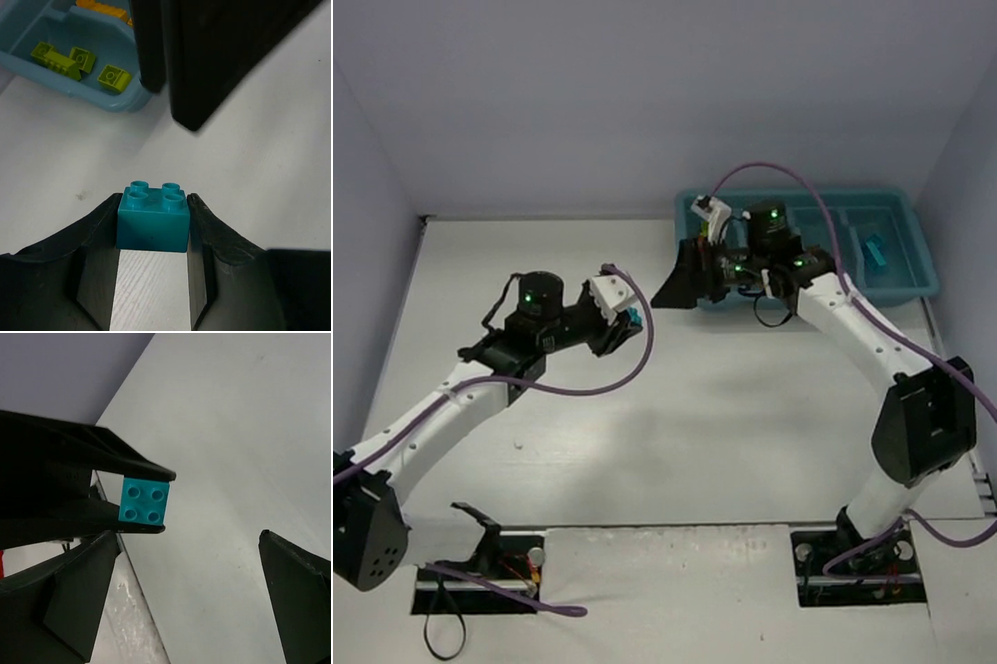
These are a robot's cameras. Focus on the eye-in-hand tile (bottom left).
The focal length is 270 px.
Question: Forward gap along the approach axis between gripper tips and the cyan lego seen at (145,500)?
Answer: 4.2 centimeters

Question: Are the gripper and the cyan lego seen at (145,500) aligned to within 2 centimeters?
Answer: no

